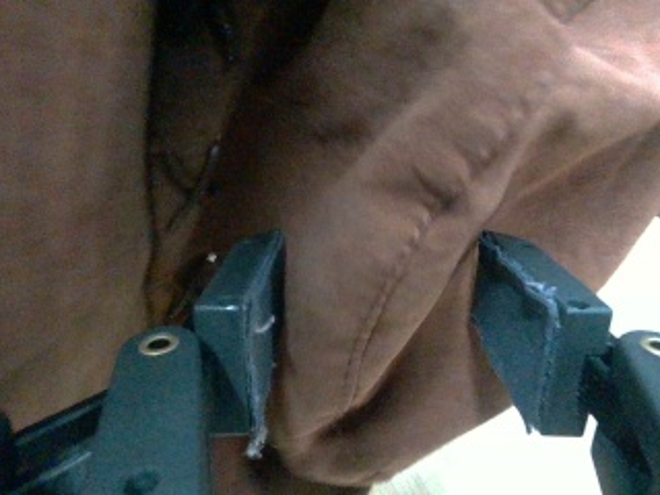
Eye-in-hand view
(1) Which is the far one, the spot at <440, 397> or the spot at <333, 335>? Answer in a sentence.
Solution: Of the pair the spot at <440, 397> and the spot at <333, 335>, the one farther out is the spot at <440, 397>.
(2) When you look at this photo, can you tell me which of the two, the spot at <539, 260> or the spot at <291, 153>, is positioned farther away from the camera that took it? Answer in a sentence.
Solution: Between the spot at <539, 260> and the spot at <291, 153>, the one lying at greater depth is the spot at <291, 153>.
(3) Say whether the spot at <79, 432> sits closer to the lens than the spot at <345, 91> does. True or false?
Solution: True.
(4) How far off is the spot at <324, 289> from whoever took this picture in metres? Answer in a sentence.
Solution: Along the camera's viewing axis, the spot at <324, 289> is 0.095 meters out.
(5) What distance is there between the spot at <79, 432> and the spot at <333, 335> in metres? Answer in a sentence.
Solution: As the crow flies, the spot at <79, 432> to the spot at <333, 335> is 0.049 meters.
